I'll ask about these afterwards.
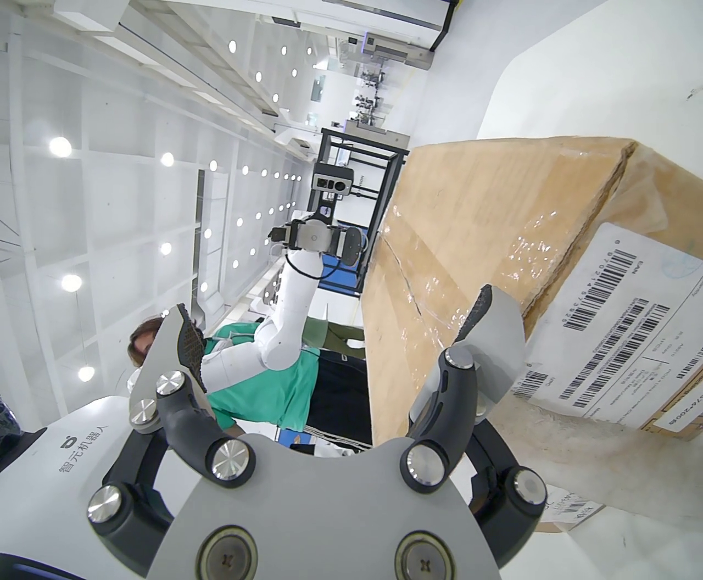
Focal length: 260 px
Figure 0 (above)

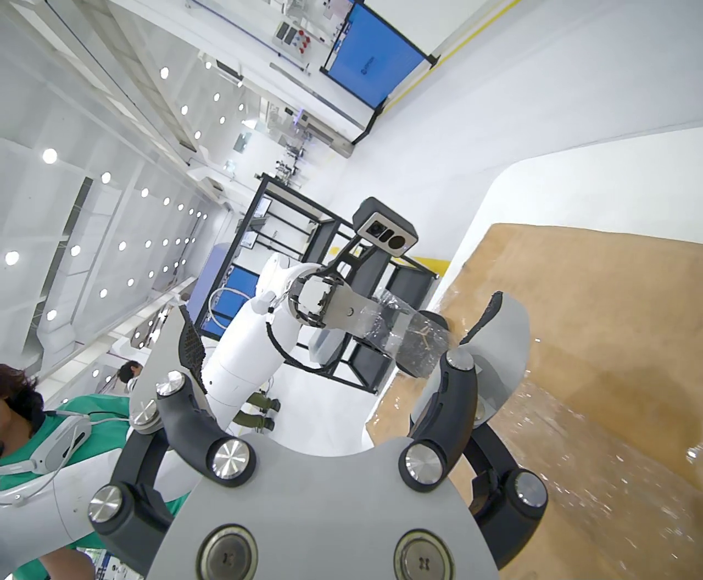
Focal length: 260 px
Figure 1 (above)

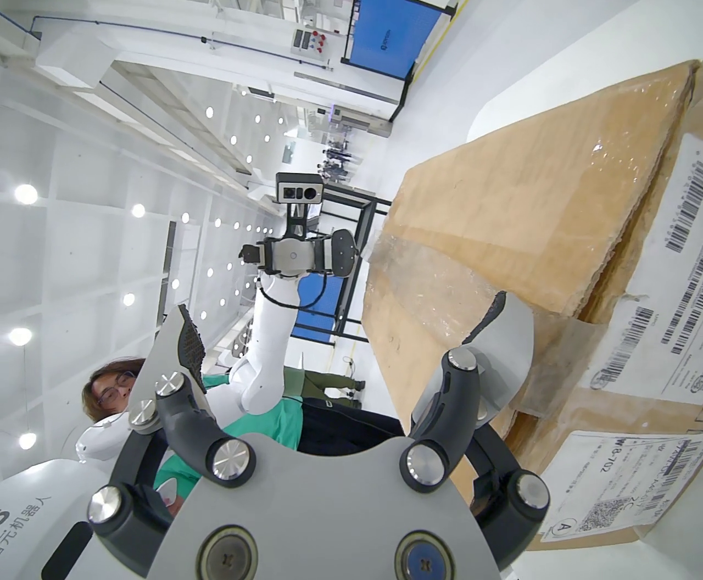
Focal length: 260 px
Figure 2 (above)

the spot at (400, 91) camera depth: 420.6cm
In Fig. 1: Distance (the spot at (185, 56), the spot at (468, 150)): 496.9cm
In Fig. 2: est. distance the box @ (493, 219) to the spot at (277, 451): 15.8cm
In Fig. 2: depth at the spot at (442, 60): 276.2cm
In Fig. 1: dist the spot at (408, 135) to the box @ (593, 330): 328.9cm
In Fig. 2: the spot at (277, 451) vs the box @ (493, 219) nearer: the spot at (277, 451)
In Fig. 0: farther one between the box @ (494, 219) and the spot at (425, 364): the spot at (425, 364)
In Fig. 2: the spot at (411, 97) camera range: 389.0cm
